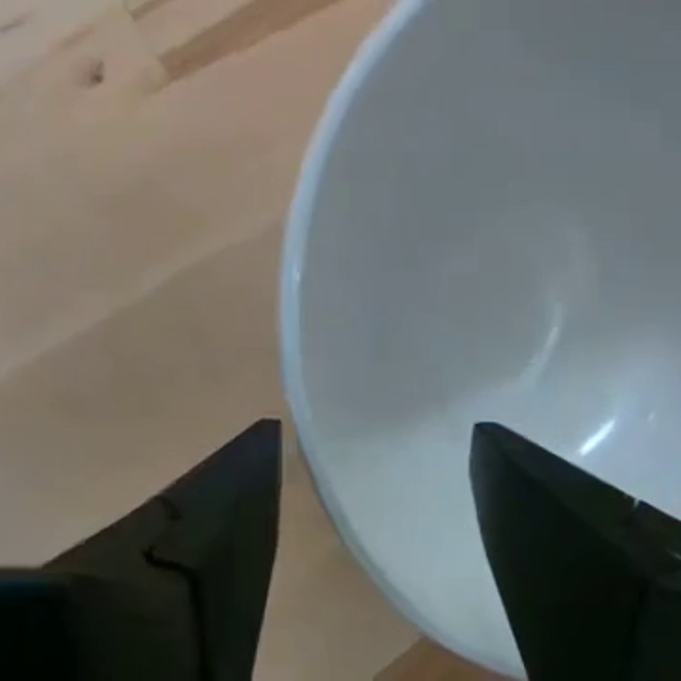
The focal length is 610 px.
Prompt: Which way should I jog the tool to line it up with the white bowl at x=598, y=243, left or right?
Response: Right, I think.

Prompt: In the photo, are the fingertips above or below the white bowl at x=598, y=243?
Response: In the photo, the fingertips are below the white bowl at x=598, y=243.

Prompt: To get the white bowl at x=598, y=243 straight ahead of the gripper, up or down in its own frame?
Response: Shift up.

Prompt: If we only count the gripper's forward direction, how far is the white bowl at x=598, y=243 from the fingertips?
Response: It's 7.0 centimetres.

